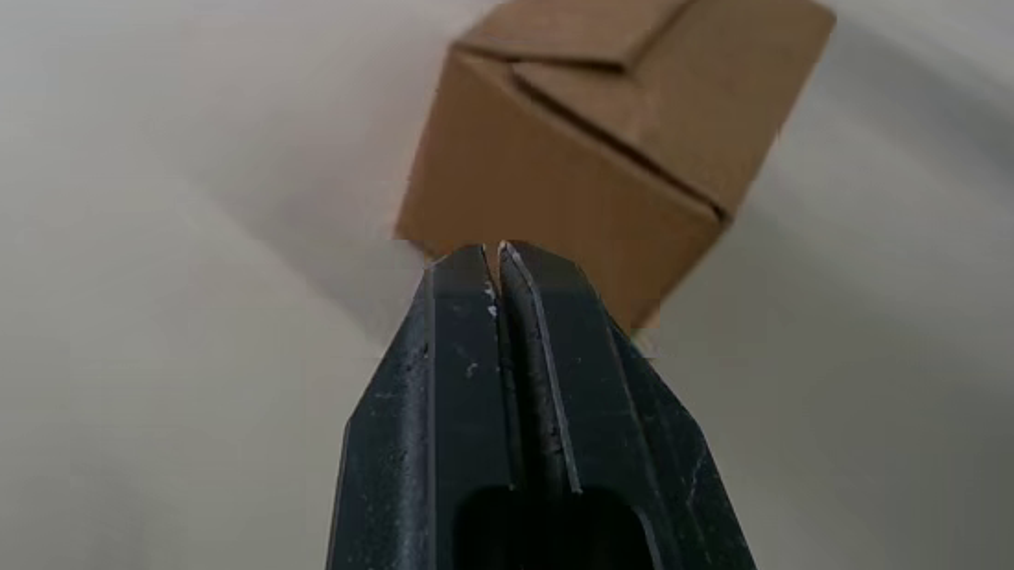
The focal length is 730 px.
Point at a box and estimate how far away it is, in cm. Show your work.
Location: (611, 109)
Opposite edges: (465, 36), (747, 186)
Size in the image = sqrt((747 - 465)^2 + (186 - 36)^2) = 319 px
Real size ≈ 6.5 cm
Distance from the camera = focal length * real size / size in the image = 730 * 6.5 / 319 = 14.9 cm
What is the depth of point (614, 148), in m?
0.15
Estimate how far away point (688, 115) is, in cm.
15.6
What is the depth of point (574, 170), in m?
0.15
